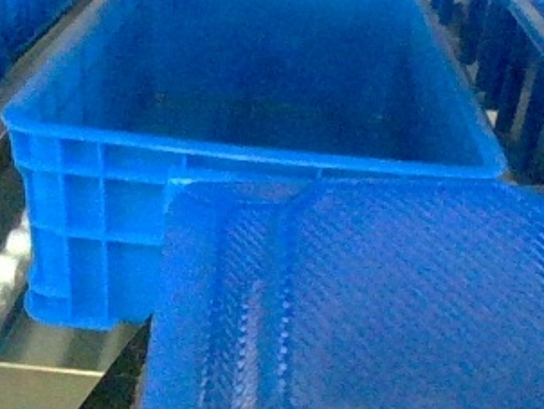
Prompt: What depth does the camera see the blue bin at pixel (245,101) at?
Response: ~33.7 in.

Prompt: Report the depth value at pixel (9,244).
Response: ~24.0 in.

Prompt: how about pixel (256,366), is it farther than 2 in from the camera
Reply YES or NO.
Response: YES.

Prompt: how far is the blue bin at pixel (245,101) from pixel (9,244) in real life
Response: ~13.6 in.

Prompt: Give the depth of pixel (98,38) relative to the camera.
Response: ~23.6 in.

